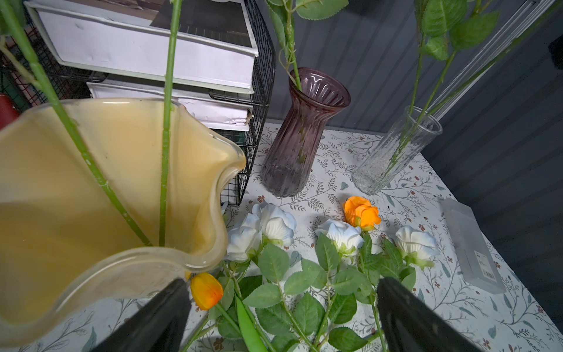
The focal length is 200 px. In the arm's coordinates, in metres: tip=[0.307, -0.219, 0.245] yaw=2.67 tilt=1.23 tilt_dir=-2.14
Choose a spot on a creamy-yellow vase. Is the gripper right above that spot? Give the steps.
Creamy-yellow vase: pixel (91, 182)
Spot straight below the gripper: (236, 337)
Gap right in the image ~ -0.142 m
Gap up in the image ~ 0.074 m
Image right, in the arm's axes = (cos(yaw), sin(yaw)) = (cos(2.67), sin(2.67)) = (-0.891, 0.454)
Image up, in the arm's axes = (-sin(yaw), cos(yaw)) = (-0.454, -0.891)
Move = gap right * image right + gap up * image up = -0.142 * (-0.891, 0.454) + 0.074 * (-0.454, -0.891) = (0.093, -0.130) m
Goal = tip + move = (0.307, -0.219) + (0.093, -0.130) = (0.400, -0.349) m
Length of the move = sqrt(0.093**2 + (-0.130)**2) = 0.160 m
Lined up (within 0.02 m)? 0.160 >= 0.02, so no
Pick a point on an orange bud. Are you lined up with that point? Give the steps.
Orange bud: pixel (206, 289)
Spot straight below the gripper: (236, 337)
Gap right in the image ~ -0.048 m
Gap up in the image ~ 0.043 m
Image right, in the arm's axes = (cos(yaw), sin(yaw)) = (cos(2.67), sin(2.67)) = (-0.891, 0.454)
Image up, in the arm's axes = (-sin(yaw), cos(yaw)) = (-0.454, -0.891)
Move = gap right * image right + gap up * image up = -0.048 * (-0.891, 0.454) + 0.043 * (-0.454, -0.891) = (0.023, -0.060) m
Goal = tip + move = (0.307, -0.219) + (0.023, -0.060) = (0.330, -0.279) m
Length of the move = sqrt(0.023**2 + (-0.060)**2) = 0.064 m
Lined up (within 0.02 m)? 0.064 >= 0.02, so no
